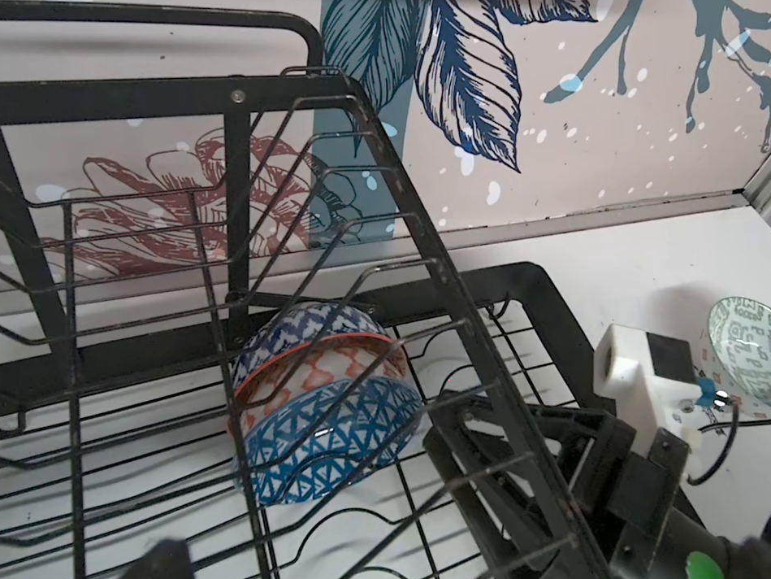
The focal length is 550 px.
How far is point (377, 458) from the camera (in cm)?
32.5
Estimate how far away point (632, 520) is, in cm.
20.0
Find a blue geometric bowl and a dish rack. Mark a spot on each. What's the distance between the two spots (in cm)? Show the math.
Blue geometric bowl: at (379, 410), depth ~ 32.3 cm
Dish rack: at (28, 413), depth ~ 34.9 cm
Difference in the image plane ~ 22.8 cm
Depth difference = 34.9 - 32.3 = 2.6 cm
Straight-line distance = sqrt(difference in the image plane**2 + depth difference**2) = sqrt(22.8**2 + 2.6**2) = 22.9 cm
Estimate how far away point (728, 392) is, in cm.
51.6
